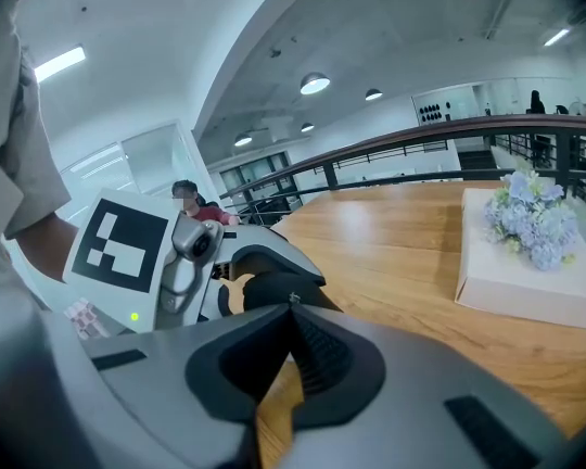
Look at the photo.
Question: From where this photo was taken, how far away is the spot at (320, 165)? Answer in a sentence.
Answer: The distance from the camera to the spot at (320, 165) is 102.7 centimetres.

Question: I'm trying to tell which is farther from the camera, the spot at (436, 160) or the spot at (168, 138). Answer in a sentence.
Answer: Depth comparison of the spot at (436, 160) and the spot at (168, 138): the farther is the spot at (436, 160).

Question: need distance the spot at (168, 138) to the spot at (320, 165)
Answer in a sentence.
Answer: Between the spot at (168, 138) and the spot at (320, 165), the distance is 268.7 centimetres.

